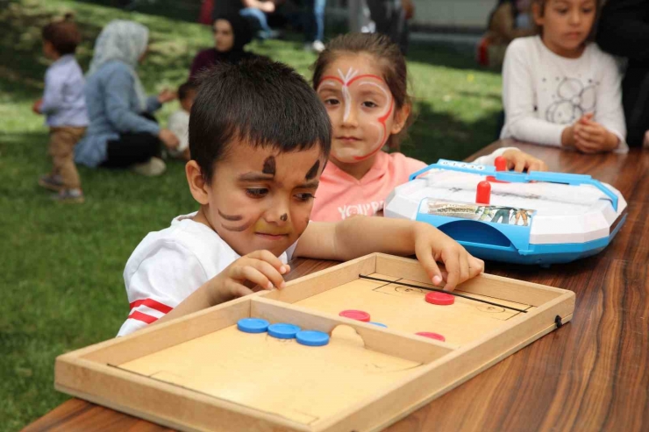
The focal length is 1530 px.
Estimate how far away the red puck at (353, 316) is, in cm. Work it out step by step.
Edges: (340, 312), (370, 318)
True span ≈ 2.9 cm
Span in pixels = √((370 - 340)² + (318 - 312)²) = 31 px
Distance = focal length × true span / span in pixels = 1530 × 2.9 / 31 = 143.1 cm
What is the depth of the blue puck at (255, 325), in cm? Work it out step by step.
Edges: (236, 325), (269, 325)
True span ≈ 2.9 cm
Span in pixels = 269 - 236 = 33 px
Distance = focal length × true span / span in pixels = 1530 × 2.9 / 33 = 134.5 cm
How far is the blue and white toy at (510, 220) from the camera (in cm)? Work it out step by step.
Edges: (386, 199), (624, 223)
True span ≈ 26.9 cm
Span in pixels = √((624 - 386)² + (223 - 199)²) = 239 px
Distance = focal length × true span / span in pixels = 1530 × 26.9 / 239 = 172.2 cm
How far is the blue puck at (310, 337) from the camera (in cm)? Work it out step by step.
Edges: (295, 336), (329, 340)
True span ≈ 3.0 cm
Span in pixels = √((329 - 295)² + (340 - 336)²) = 34 px
Distance = focal length × true span / span in pixels = 1530 × 3.0 / 34 = 135.0 cm
